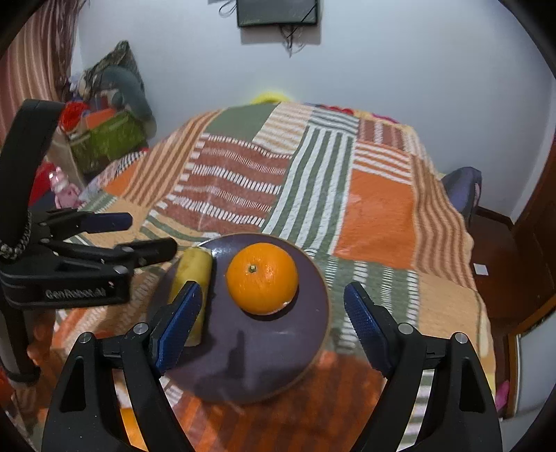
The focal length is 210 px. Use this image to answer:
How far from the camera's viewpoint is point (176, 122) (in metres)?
1.223

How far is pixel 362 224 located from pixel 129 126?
1.548 meters

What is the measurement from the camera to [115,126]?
994 mm

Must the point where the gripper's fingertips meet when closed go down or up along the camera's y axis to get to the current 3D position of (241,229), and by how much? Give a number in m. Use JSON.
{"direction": "up", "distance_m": 0.038}

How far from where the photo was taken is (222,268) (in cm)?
23.7

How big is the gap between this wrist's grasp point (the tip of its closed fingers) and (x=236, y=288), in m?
0.065

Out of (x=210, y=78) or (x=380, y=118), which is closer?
(x=380, y=118)

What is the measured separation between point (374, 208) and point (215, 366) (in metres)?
0.286

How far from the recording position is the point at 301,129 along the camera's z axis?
0.407 m

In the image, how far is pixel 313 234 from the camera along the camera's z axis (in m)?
0.292

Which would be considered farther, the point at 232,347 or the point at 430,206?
the point at 430,206

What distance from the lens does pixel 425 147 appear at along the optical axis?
37.64 inches

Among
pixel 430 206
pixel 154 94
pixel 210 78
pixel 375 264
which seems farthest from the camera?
pixel 154 94

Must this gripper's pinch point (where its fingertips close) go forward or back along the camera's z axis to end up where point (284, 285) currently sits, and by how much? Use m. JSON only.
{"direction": "forward", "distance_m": 0.054}

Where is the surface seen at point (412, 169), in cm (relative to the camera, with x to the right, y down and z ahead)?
(27.5, -12.0, 34.1)

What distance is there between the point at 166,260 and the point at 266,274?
83 mm

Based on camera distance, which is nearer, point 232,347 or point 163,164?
point 232,347

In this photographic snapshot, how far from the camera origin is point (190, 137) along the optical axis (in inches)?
15.58

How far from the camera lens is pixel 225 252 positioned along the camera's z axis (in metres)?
0.250

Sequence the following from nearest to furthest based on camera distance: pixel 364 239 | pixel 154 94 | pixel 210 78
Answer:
1. pixel 364 239
2. pixel 210 78
3. pixel 154 94

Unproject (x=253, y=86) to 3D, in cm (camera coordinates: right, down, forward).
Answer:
(-10.0, -78.7, 98.2)

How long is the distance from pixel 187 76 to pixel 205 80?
0.129 metres

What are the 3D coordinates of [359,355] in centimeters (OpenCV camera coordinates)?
(8.2, 11.6, 16.3)

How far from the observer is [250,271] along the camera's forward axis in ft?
0.601

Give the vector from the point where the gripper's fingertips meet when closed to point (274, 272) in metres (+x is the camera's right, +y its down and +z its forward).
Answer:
(0.001, -0.001, 0.053)

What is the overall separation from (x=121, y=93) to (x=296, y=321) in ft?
5.165

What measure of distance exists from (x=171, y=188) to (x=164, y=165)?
66 millimetres
